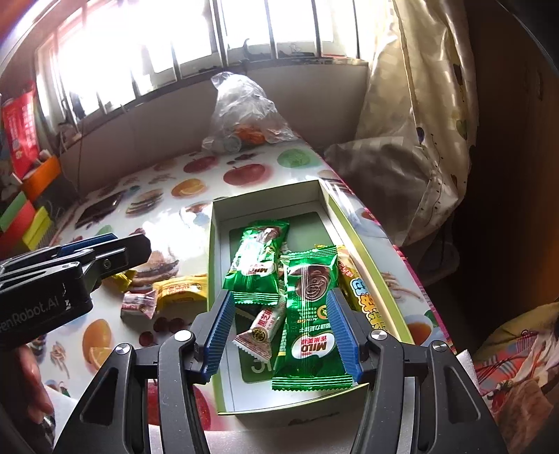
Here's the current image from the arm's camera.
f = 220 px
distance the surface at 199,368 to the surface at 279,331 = 12cm
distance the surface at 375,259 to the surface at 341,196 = 12cm
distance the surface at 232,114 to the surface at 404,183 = 46cm
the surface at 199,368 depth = 6cm
